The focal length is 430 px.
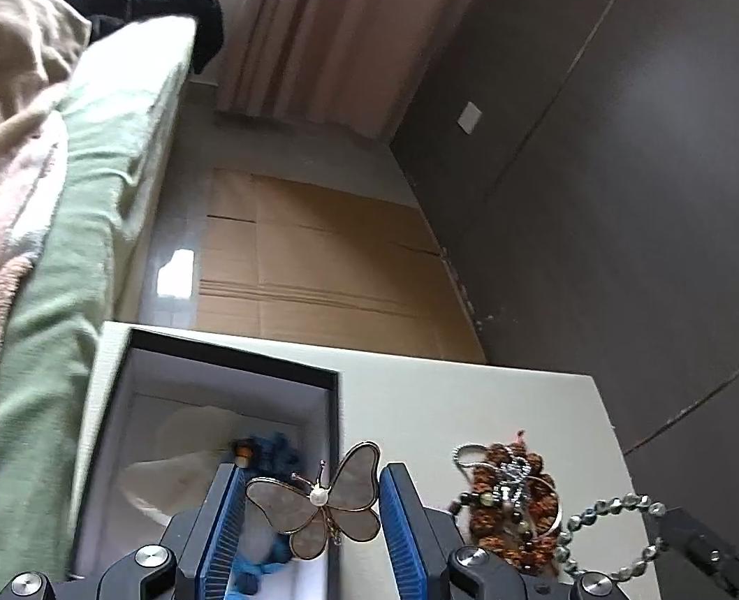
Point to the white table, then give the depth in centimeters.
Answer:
(445,395), 30.6 centimeters

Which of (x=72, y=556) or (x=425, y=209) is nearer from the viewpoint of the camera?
(x=72, y=556)

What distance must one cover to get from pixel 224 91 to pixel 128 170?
109.9 cm

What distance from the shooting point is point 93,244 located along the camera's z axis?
0.285 meters

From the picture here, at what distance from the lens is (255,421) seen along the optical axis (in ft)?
0.699

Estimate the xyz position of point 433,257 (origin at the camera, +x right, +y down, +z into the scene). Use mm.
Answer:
(191, -128, 1270)

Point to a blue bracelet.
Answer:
(267, 448)

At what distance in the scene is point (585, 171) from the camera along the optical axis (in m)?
0.831

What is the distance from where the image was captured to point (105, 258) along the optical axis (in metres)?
0.299

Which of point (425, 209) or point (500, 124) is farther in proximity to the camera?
point (425, 209)

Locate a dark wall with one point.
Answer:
(655, 157)

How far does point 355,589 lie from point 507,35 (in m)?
1.370

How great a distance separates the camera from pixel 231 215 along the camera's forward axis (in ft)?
3.436

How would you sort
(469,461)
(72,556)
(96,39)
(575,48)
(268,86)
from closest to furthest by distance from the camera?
(72,556) < (469,461) < (96,39) < (575,48) < (268,86)

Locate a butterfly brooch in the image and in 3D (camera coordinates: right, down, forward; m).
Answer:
(317, 501), at (-0.017, 0.070, 0.136)

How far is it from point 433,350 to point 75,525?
0.925 meters

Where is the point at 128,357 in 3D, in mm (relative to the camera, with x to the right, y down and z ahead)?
(-110, 24, 174)

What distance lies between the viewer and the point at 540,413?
1.106ft

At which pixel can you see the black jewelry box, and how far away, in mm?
[230, 367], 194 mm

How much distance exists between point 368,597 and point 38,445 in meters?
0.199

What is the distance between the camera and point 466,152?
124.0cm

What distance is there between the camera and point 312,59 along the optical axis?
130.0 centimetres
